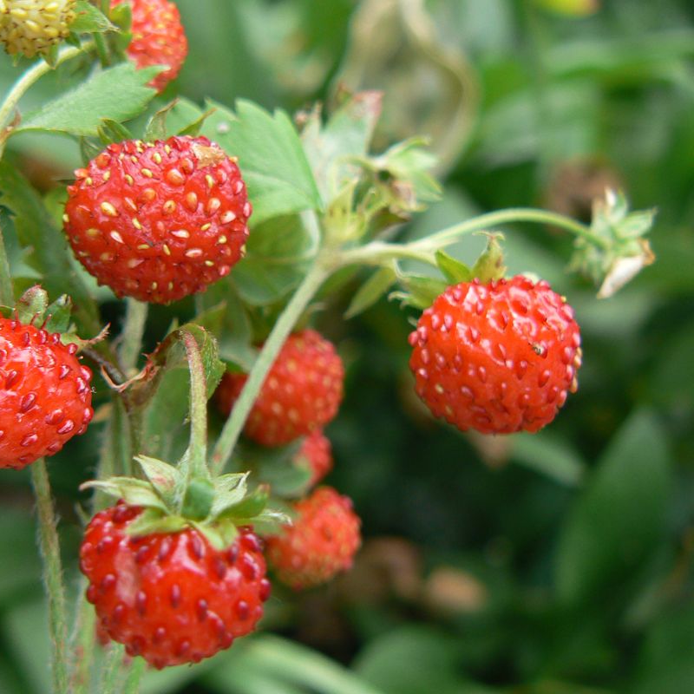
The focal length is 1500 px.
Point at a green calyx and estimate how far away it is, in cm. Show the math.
Position in the image: (193, 501)
Endpoints: (84, 485), (286, 518)
Span in pixels = sqrt((286 - 84)**2 + (518 - 485)**2) = 205 px
Actual span ~ 1.4 cm
Depth = focal length * actual span / span in pixels = 1500 * 1.4 / 205 = 10.2 cm
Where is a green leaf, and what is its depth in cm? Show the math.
Position in the image: (615, 514)
Endpoints: (573, 604), (657, 421)
Span in pixels = sqrt((657 - 573)**2 + (604 - 421)**2) = 201 px
Actual span ~ 2.9 cm
Depth = focal length * actual span / span in pixels = 1500 * 2.9 / 201 = 21.6 cm
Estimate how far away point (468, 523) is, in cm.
25.7
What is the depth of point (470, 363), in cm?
11.4
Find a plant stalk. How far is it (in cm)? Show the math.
Position in the image: (267, 361)
Endpoints: (213, 474), (319, 255)
Span in pixels = sqrt((319 - 213)**2 + (474 - 255)**2) = 243 px
Actual span ~ 1.8 cm
Depth = focal length * actual span / span in pixels = 1500 * 1.8 / 243 = 11.1 cm
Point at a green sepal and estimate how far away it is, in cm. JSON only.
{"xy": [614, 244], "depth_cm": 12.6}
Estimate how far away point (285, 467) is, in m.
0.129
